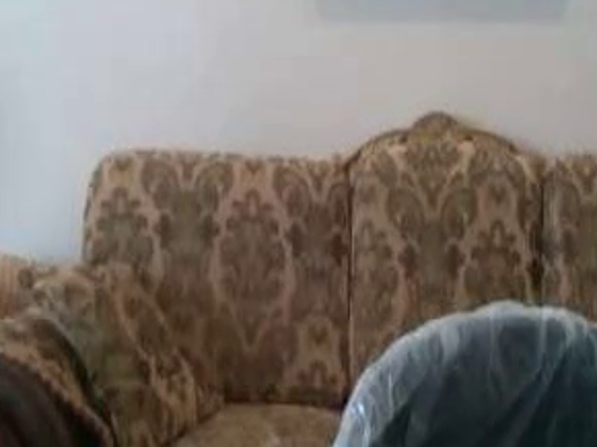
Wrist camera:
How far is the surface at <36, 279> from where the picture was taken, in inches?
57.0 in
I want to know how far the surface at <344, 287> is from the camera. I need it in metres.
1.834 m
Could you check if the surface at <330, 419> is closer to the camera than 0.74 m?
no
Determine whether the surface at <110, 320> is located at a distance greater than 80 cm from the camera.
yes
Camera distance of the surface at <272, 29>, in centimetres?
213.1 cm
